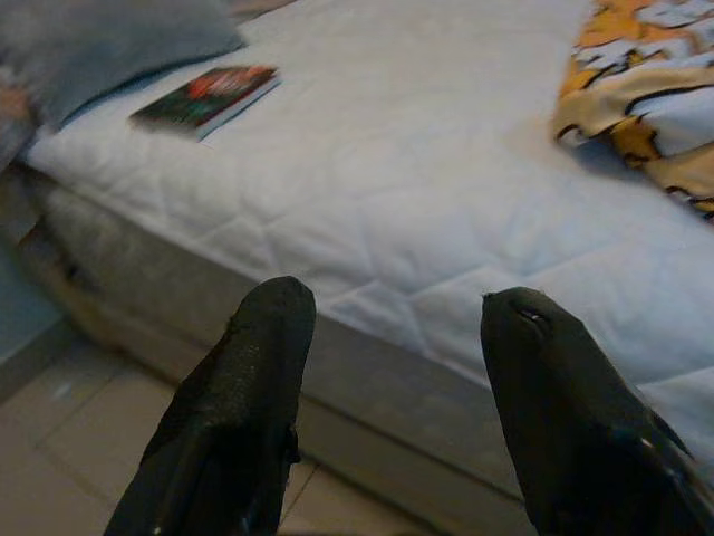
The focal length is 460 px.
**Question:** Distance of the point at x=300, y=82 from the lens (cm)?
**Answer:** 74.0 cm.

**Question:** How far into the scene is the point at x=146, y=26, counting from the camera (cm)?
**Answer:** 77.7 cm.

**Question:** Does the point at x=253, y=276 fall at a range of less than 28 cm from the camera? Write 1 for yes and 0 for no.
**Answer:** 0

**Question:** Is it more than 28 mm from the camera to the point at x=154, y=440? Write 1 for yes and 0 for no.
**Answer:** 1

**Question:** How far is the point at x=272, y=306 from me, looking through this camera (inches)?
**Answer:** 3.3 in.

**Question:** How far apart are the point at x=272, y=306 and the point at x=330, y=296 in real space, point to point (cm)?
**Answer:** 41.3 cm.

